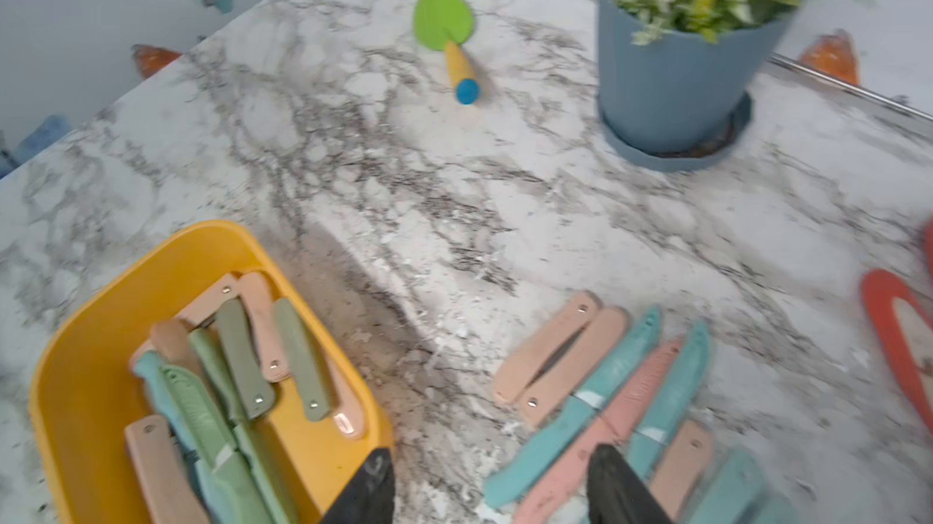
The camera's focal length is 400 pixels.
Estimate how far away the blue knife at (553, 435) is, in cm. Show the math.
Real span ≈ 16.4 cm
Edge pixels: (488, 504), (660, 323)
Span in pixels = √((660 - 488)² + (504 - 323)²) = 250 px
Distance from the camera = focal length · real span / span in pixels = 400 · 16.4 / 250 = 26.2 cm
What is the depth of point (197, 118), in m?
0.452
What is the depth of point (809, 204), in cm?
32.1
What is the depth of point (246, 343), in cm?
30.6
